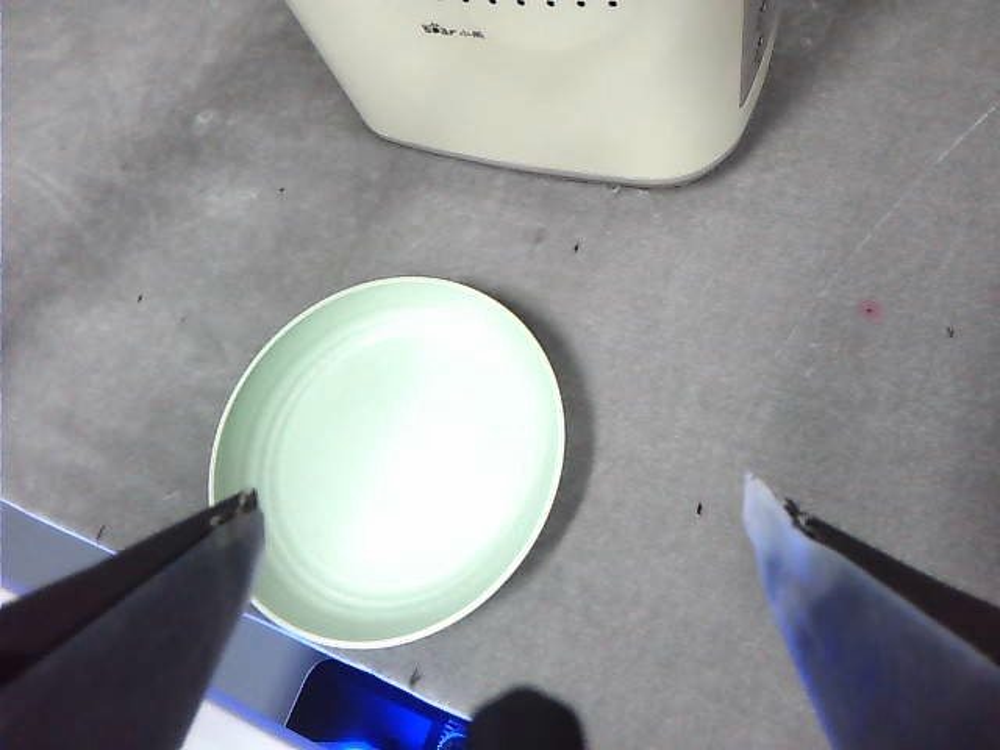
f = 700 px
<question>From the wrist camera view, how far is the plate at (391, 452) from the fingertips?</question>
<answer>26.4 cm</answer>
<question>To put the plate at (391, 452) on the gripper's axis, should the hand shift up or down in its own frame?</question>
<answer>down</answer>
